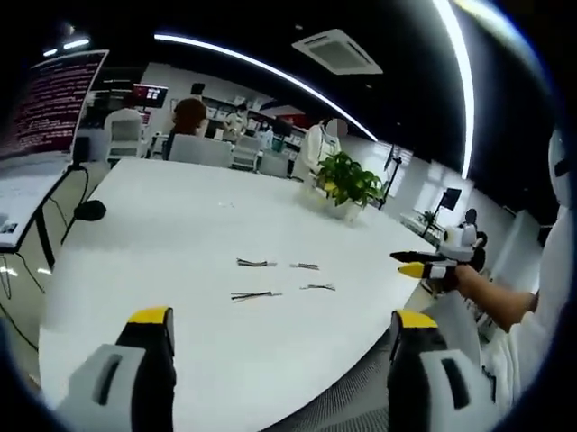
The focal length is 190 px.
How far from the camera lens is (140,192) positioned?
491mm

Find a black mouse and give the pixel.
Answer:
(90, 211)

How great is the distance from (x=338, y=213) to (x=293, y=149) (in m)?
5.354

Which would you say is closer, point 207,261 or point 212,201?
point 207,261

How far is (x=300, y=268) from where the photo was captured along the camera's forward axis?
0.453 meters

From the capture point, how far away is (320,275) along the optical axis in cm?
45.0

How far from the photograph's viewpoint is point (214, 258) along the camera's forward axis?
1.217 ft

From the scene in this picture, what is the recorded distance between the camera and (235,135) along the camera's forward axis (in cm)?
394.2

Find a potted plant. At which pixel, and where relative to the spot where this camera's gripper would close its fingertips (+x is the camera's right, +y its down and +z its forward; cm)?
(347, 180), offset (30.3, -26.2, 75.3)

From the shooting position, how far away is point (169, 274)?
28.2cm

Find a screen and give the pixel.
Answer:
(55,99)

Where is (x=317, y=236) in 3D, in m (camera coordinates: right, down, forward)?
(0.114, 0.045, 0.673)

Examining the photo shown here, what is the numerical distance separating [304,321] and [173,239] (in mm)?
321

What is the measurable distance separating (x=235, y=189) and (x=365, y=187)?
0.618 meters

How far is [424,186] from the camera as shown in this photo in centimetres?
438.1

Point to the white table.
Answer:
[180, 234]

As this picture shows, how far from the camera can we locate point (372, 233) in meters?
0.970

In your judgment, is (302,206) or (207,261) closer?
(207,261)

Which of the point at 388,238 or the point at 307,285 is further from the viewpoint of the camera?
the point at 388,238

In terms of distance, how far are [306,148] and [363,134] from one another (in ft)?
16.954

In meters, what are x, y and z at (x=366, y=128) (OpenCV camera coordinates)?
(2.523, -2.994, 5.025)
